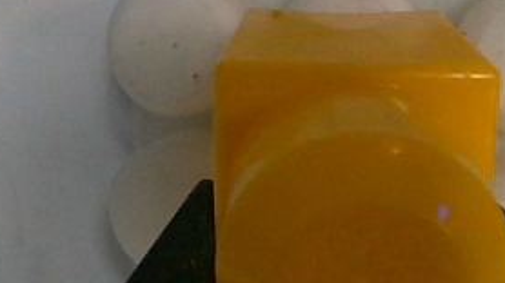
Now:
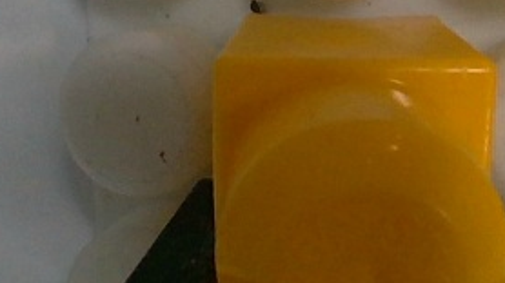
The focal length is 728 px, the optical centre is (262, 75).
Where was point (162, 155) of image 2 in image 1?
[197, 79]
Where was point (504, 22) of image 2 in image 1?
out of view
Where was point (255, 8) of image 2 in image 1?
out of view
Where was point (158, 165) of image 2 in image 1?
[193, 88]
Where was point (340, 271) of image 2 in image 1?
moved
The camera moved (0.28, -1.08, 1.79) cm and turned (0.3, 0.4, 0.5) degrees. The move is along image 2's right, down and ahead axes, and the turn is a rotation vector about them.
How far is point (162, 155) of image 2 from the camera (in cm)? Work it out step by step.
In image 1: (197, 79)
Lens distortion: small
With the camera's turn undone = (197, 79) rotated by (-0.3, -0.4, -0.5) degrees = (192, 83)
Shift in y = 83 − 155 = -72 px
Pixels from centre = 83 − 75 = 8 px
Depth = (focal length × move down − pixels from centre × move ahead) ÷ shift = (728 × (-1.08) − 8 × 1.79) ÷ (-72) = (-786.24 − 14.32) ÷ (-72) = -800.56 ÷ (-72) = 11.1 cm
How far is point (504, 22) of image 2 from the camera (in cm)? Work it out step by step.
In image 1: out of view, so can't triangulate
Depth by eye ≈ 11.5 cm
